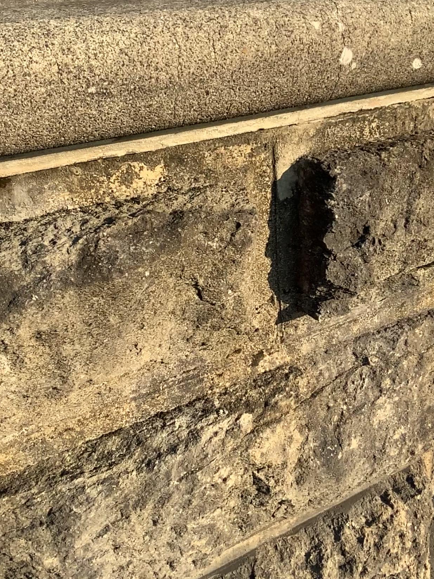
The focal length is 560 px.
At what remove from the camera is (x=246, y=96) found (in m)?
0.76

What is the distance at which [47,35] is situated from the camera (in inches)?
24.6

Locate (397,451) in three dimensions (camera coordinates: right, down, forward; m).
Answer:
(0.42, 0.38, 1.33)

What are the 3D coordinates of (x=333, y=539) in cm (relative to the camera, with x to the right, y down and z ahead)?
(28, 60, 139)

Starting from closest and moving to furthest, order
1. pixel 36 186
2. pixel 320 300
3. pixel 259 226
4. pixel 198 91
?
pixel 198 91, pixel 36 186, pixel 259 226, pixel 320 300

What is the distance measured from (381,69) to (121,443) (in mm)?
749

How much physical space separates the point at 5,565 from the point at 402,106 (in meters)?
1.08

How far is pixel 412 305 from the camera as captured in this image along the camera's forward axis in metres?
1.27

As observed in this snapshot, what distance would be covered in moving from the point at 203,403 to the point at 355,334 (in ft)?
1.23

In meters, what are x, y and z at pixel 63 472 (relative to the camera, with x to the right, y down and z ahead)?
(-0.26, 0.30, 0.95)

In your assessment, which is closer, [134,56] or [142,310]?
[134,56]

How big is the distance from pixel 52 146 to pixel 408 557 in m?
1.33

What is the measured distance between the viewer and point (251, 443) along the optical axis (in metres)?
1.08

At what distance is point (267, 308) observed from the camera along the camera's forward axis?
1080 millimetres

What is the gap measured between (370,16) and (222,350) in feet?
2.02

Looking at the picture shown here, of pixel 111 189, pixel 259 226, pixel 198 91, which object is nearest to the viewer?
pixel 198 91

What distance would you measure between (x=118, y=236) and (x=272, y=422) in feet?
1.76

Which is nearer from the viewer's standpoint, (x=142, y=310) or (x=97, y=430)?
(x=142, y=310)

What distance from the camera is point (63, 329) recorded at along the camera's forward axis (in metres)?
0.75

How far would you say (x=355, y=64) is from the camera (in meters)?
0.81

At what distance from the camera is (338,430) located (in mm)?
1209

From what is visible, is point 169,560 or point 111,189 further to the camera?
point 169,560

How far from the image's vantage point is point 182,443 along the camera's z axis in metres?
1.02
